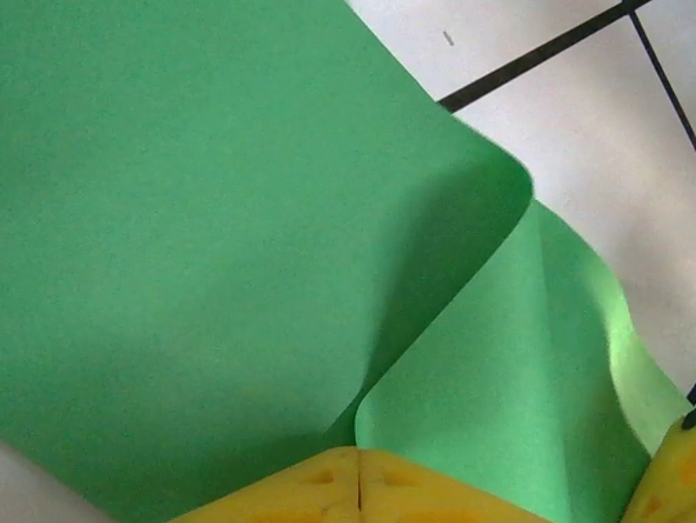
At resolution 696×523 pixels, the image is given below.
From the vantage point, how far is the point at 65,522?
0.074 metres

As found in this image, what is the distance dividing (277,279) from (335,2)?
5.9cm

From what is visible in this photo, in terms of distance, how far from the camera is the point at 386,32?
0.118 metres

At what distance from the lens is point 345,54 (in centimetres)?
11.1

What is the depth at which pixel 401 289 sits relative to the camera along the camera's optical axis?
107 millimetres

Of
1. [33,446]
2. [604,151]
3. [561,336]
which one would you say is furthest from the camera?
[604,151]

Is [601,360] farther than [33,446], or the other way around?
[601,360]

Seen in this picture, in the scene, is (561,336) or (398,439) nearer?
(398,439)

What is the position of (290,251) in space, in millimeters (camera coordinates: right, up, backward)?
(-10, 2, -97)

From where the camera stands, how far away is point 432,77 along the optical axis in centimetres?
12.2

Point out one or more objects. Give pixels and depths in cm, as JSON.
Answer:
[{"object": "paper", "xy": [181, 195], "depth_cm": 9.0}]

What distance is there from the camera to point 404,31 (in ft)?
0.395

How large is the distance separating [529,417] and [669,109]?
113 mm

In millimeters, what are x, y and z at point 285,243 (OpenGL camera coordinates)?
(-11, 3, -97)

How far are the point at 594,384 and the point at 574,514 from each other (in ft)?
0.097

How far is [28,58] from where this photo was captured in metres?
0.082

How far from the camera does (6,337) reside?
74mm

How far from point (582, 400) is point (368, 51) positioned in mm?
91
